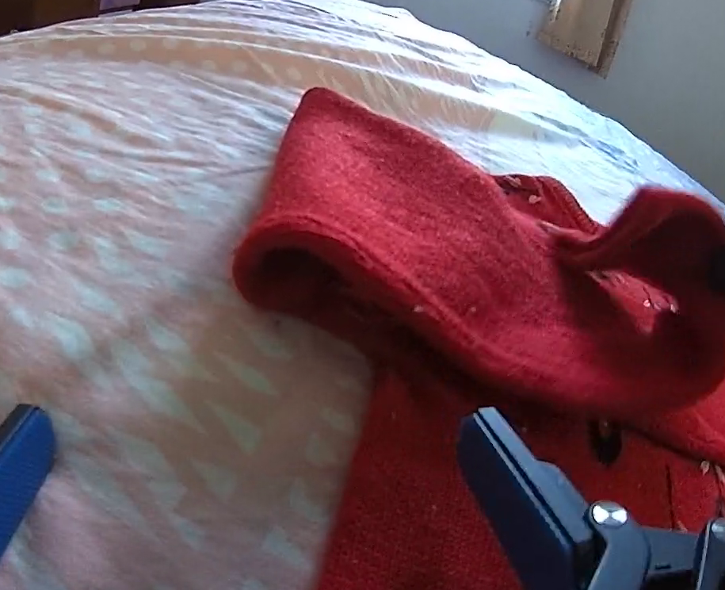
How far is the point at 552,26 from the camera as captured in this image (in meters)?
1.645

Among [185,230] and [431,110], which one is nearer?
[185,230]

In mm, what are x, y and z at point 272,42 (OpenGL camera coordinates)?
(-61, 189, -326)

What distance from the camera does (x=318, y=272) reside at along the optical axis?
146 millimetres

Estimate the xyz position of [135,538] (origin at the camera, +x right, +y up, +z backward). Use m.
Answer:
(-0.042, -0.049, -0.080)

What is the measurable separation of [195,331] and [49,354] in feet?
0.128

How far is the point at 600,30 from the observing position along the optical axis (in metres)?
1.566

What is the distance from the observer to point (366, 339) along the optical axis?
0.146m

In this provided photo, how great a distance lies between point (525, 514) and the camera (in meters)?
0.083

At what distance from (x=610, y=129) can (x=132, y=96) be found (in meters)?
1.165

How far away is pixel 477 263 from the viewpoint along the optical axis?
0.528ft

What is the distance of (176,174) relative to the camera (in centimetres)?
16.7

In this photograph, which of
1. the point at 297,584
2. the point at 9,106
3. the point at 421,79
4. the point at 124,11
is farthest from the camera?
the point at 124,11

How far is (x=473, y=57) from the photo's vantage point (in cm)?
93.3

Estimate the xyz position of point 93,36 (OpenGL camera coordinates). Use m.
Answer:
(-0.151, 0.153, -0.223)

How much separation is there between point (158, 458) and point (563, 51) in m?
2.068

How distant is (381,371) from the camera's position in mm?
140

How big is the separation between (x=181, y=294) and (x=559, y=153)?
49.7cm

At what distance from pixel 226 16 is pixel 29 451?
1.541 feet

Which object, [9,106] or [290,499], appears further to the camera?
[9,106]

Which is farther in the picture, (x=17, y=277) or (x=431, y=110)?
(x=431, y=110)

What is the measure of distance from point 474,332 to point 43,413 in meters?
0.113

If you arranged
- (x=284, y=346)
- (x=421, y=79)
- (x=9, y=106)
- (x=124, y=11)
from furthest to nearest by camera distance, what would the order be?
1. (x=124, y=11)
2. (x=421, y=79)
3. (x=9, y=106)
4. (x=284, y=346)
